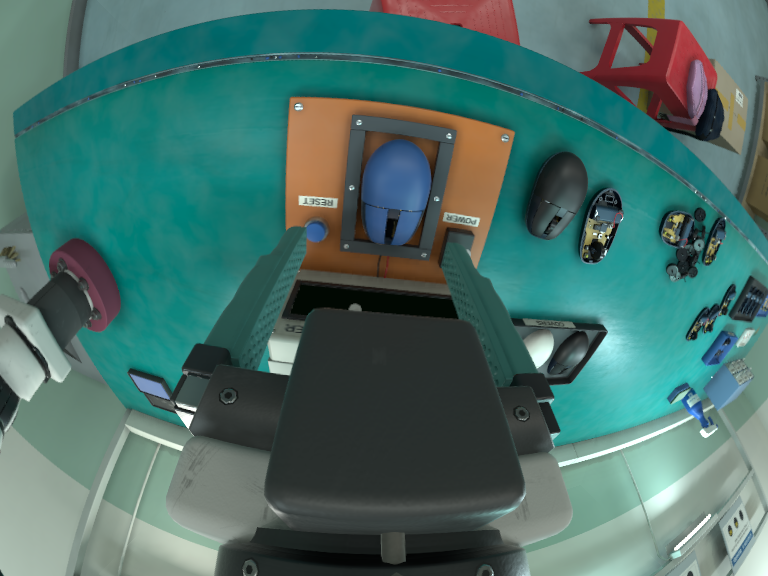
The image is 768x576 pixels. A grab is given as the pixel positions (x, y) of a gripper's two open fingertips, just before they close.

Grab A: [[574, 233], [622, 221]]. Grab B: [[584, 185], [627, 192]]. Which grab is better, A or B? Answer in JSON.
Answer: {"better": "A", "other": "slips"}

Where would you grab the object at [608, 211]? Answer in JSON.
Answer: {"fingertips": [[576, 222], [620, 229]]}

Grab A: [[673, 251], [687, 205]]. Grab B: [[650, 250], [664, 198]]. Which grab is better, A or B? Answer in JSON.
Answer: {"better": "A", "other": "slips"}

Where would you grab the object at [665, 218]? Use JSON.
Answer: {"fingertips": [[665, 250], [680, 202]]}

